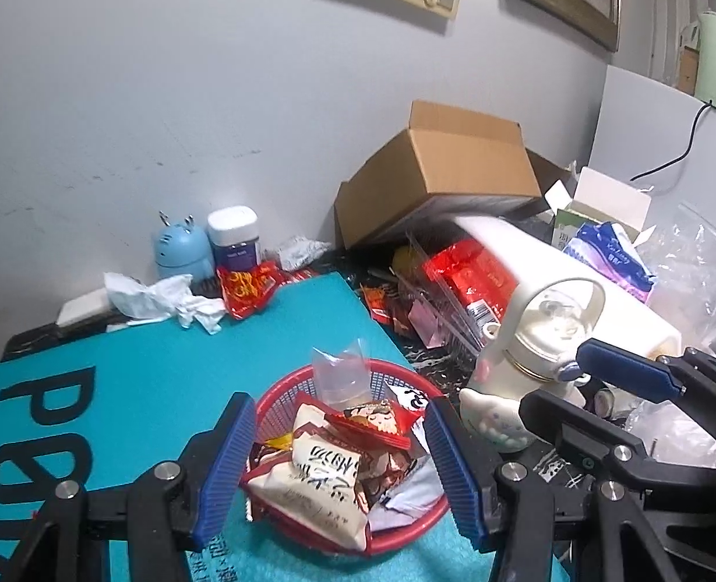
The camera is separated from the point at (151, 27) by 12.0 inches.
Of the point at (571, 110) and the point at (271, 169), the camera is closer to the point at (271, 169).
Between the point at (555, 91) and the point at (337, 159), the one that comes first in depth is the point at (337, 159).
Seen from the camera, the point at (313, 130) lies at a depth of 19.7 inches.
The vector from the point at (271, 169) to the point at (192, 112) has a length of 5.9 inches.
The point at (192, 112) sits 15.8 inches from the camera.
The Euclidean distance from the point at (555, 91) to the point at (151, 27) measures 33.0 inches.
